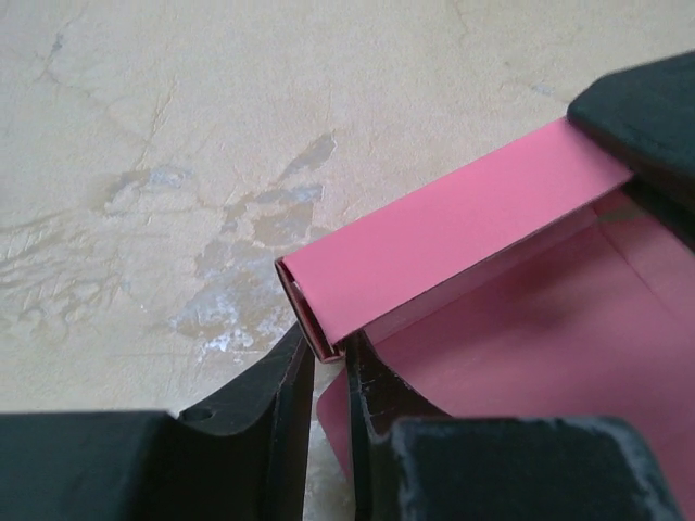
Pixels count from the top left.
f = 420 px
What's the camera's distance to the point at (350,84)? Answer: about 22.0 cm
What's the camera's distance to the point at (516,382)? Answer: about 16.1 cm
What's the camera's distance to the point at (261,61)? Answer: about 23.3 cm
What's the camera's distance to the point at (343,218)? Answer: about 19.3 cm
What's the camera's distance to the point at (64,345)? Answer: about 18.6 cm
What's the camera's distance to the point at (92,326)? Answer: about 18.8 cm
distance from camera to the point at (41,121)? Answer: about 23.7 cm
